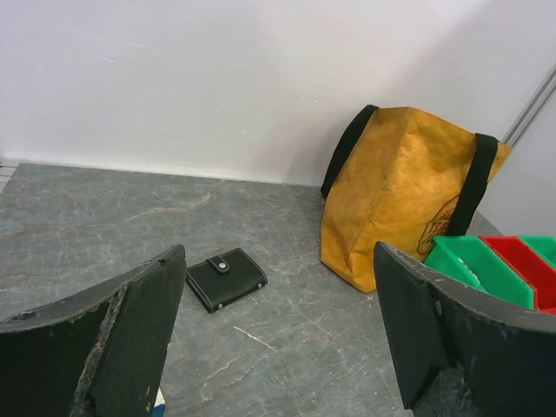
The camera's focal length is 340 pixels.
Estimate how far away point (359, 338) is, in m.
0.51
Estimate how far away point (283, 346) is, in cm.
46.1
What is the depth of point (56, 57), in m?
0.56
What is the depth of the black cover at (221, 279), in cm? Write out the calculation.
Physical size ≈ 10.5 cm
Opposite edges: (195, 293), (254, 262)
Size in the image = √((254 - 195)² + (293 - 262)²) = 67 px
Depth = focal length · physical size / size in the image = 340 · 10.5 / 67 = 53.3 cm
